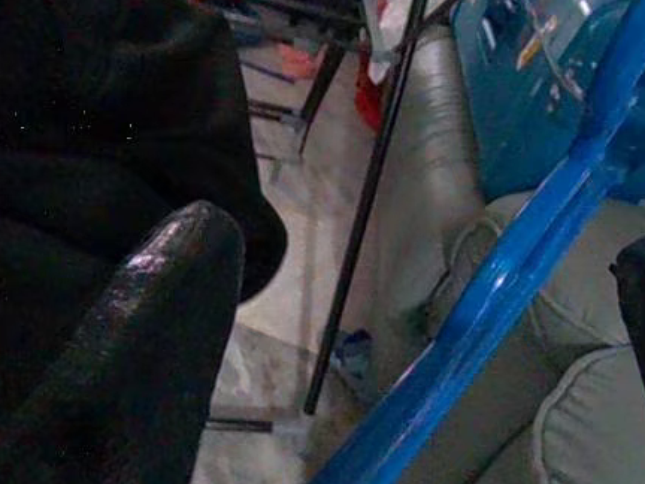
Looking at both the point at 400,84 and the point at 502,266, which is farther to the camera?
the point at 400,84

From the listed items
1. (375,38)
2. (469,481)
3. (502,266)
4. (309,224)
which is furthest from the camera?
(309,224)

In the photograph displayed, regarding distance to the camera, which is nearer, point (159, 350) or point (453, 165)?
point (159, 350)

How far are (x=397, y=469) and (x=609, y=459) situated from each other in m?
0.29

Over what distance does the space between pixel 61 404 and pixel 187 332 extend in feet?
0.07

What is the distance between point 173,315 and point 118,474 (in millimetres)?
18

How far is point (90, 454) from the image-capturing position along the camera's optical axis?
6.5cm

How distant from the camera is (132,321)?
70 millimetres

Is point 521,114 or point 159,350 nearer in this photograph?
point 159,350

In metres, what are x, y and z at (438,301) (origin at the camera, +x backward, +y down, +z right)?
(-0.652, 0.063, 0.125)

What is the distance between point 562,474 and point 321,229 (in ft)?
2.63

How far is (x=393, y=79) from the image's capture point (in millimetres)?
683

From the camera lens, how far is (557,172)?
0.13 m

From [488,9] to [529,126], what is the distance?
27.4cm

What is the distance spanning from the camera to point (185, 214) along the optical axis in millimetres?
99

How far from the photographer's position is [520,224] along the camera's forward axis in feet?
0.43

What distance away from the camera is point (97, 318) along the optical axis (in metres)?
0.07

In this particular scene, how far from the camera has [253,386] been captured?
2.991 ft

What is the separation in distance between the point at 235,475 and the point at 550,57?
2.119ft

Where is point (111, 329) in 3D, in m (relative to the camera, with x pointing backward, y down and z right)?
(-0.069, 0.009, -0.023)

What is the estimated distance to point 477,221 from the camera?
582 mm

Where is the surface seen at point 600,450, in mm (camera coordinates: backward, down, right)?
(-359, 126, 168)

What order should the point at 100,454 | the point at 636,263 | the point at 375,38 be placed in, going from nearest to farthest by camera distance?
1. the point at 100,454
2. the point at 636,263
3. the point at 375,38
